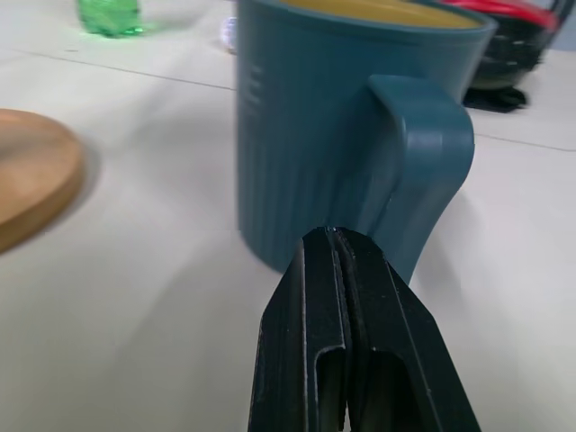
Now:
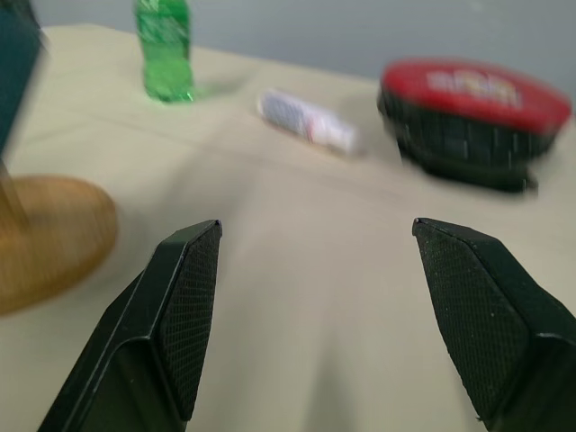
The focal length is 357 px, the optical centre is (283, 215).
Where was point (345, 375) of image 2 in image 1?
hidden
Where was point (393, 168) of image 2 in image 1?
hidden
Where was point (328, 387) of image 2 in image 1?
hidden
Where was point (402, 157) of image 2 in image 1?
hidden
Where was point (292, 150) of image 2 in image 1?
hidden
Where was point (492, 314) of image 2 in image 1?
on the gripper
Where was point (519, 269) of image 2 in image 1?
on the gripper
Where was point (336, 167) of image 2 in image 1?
hidden
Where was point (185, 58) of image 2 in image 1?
out of view
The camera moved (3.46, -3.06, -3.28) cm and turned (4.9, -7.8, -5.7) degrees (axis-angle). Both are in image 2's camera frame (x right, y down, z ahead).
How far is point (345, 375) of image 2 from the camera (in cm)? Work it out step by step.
Match in image 1: hidden, so can't triangulate
Estimated depth ≈ 16.6 cm
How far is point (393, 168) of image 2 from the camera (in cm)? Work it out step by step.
Match in image 1: hidden, so can't triangulate
Estimated depth ≈ 36.9 cm
